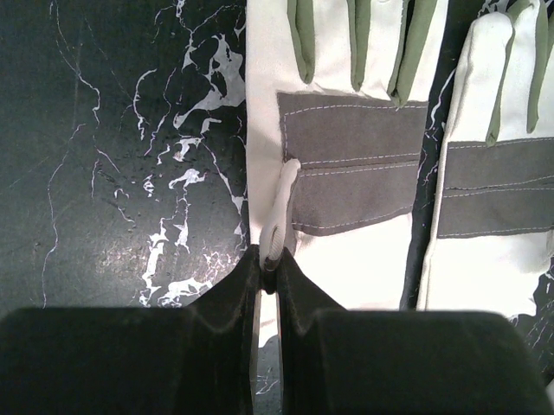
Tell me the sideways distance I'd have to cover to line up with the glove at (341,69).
right 3.9 centimetres
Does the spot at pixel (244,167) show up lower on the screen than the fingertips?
no
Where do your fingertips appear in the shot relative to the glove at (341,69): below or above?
below
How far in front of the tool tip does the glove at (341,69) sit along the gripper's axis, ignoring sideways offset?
9.9 centimetres
